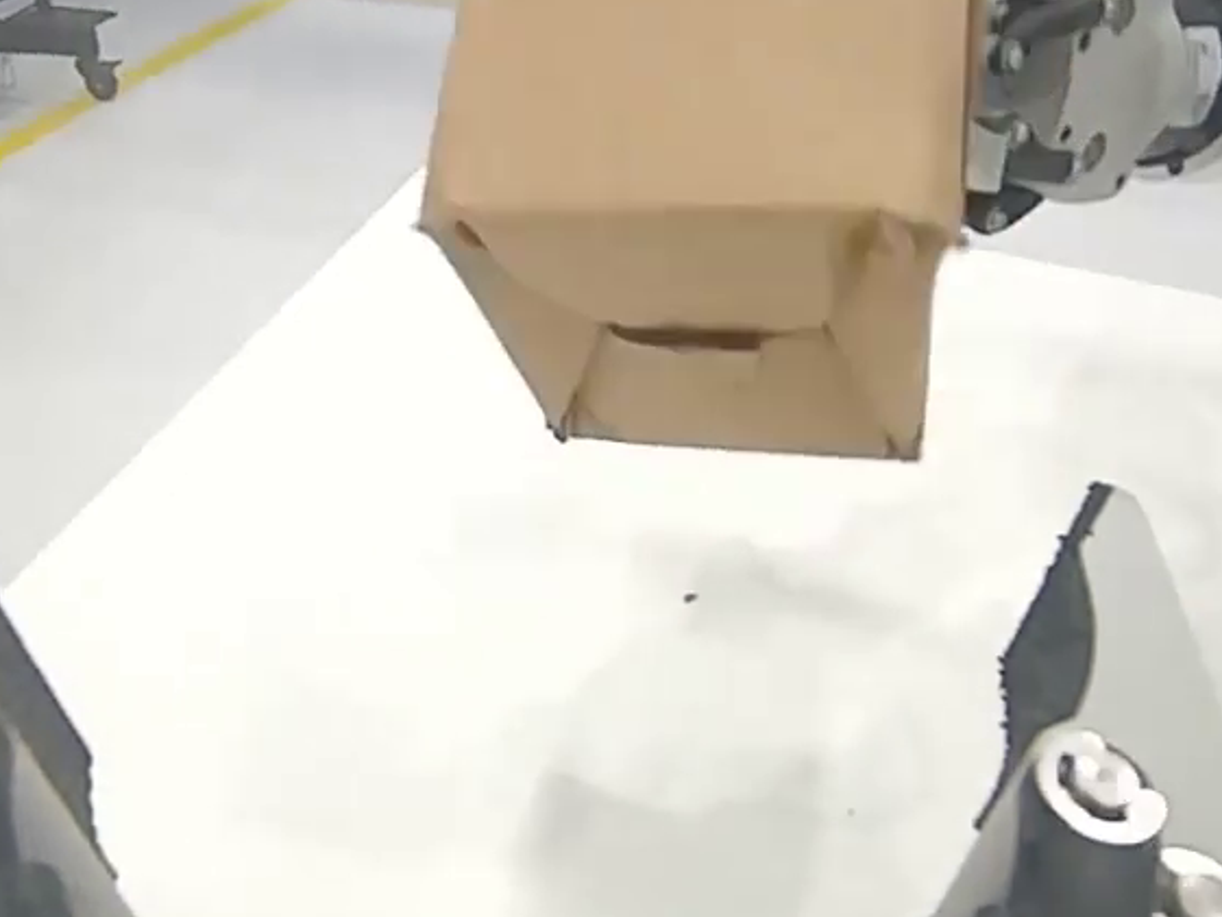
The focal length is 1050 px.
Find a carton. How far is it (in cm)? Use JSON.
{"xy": [706, 99], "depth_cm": 15.0}
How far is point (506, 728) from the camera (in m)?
0.372
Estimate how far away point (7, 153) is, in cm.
221.4
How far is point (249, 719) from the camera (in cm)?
37.2
